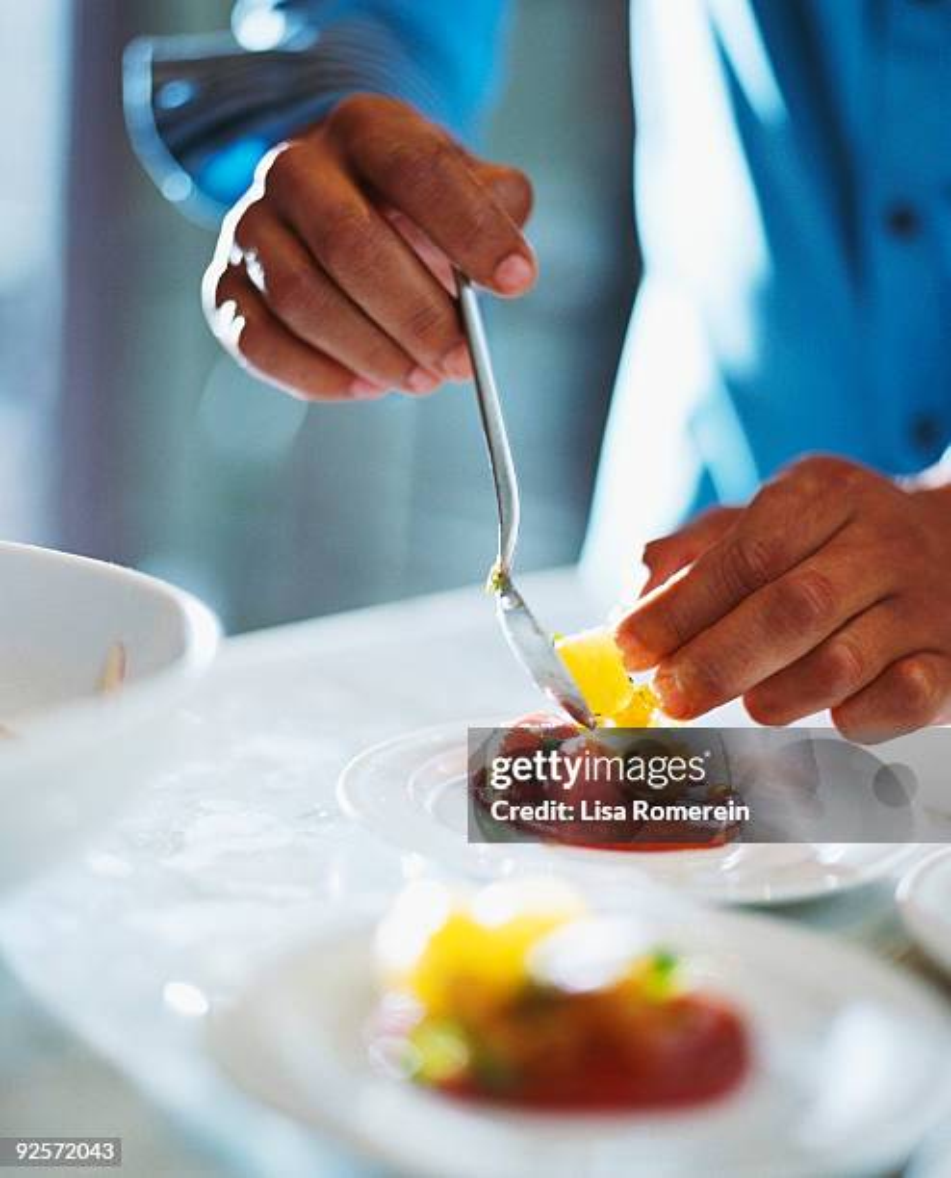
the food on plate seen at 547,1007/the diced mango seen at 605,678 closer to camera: The food on plate
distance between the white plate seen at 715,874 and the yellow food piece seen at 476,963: 175 mm
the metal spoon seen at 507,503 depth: 946 mm
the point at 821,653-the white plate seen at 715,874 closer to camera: The white plate seen at 715,874
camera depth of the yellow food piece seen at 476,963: 654 mm
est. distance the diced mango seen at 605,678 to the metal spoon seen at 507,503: 80 mm
